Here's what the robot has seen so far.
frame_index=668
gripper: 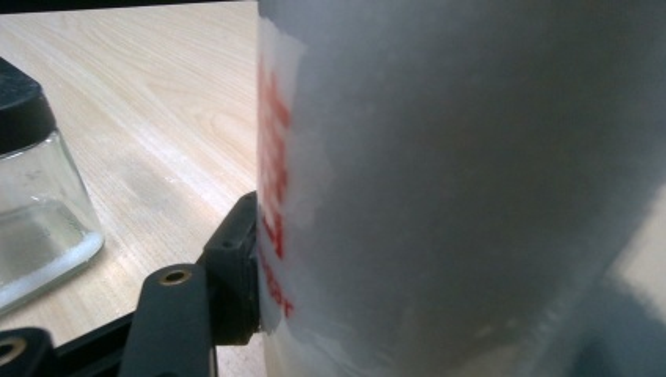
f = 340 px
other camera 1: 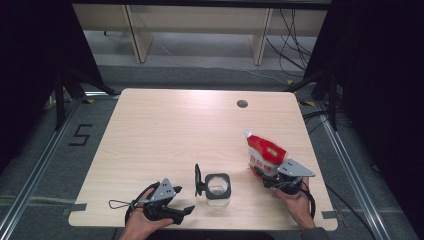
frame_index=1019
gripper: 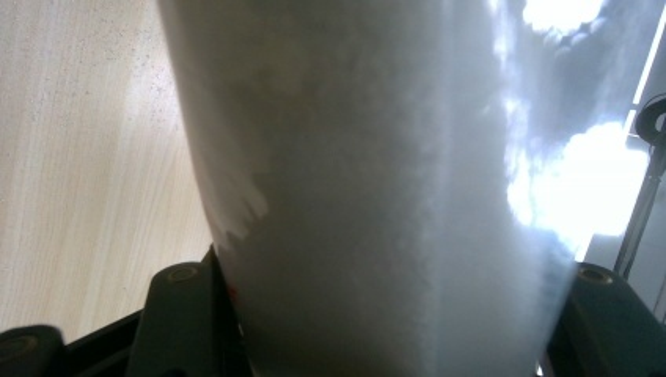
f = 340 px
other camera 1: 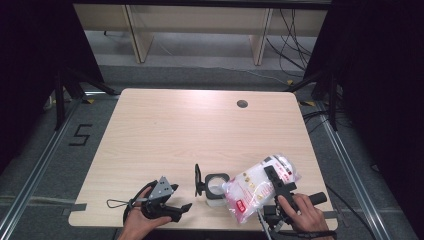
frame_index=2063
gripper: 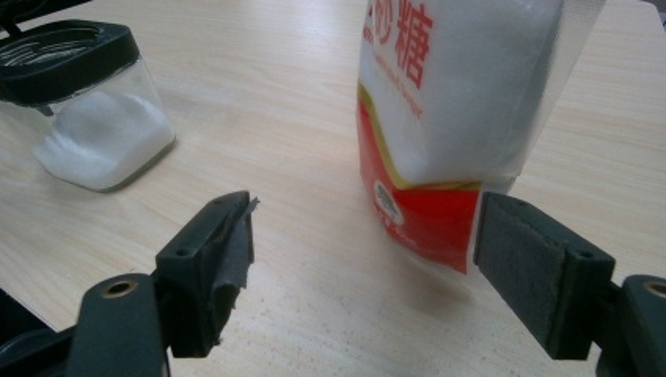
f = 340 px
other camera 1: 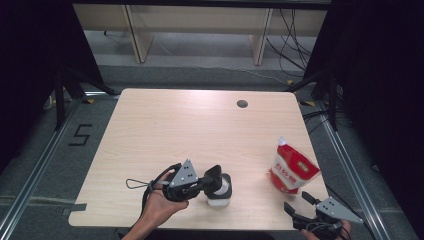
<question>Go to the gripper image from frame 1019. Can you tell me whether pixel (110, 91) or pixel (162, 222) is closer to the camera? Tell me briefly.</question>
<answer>pixel (110, 91)</answer>
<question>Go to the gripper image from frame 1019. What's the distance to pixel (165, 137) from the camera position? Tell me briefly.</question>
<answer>Close to 24 centimeters.</answer>
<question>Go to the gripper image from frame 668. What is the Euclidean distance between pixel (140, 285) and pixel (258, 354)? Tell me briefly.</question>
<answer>Looks like 7 centimeters.</answer>
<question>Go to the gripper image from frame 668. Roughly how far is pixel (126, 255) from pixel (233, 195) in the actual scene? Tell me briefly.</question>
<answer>I'd say 7 centimeters.</answer>
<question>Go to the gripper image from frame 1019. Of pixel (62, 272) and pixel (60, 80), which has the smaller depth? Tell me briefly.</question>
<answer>Pixel (60, 80) sits closer.</answer>
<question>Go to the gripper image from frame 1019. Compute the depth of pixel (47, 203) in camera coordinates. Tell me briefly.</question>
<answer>It's about 16 centimeters away.</answer>
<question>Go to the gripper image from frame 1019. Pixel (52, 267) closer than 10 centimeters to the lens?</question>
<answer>no</answer>
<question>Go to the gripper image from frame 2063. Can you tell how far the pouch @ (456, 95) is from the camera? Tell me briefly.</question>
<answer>Roughly 9 centimeters from the viewpoint.</answer>
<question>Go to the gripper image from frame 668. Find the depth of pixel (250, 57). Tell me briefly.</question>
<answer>Depth: 40 centimeters.</answer>
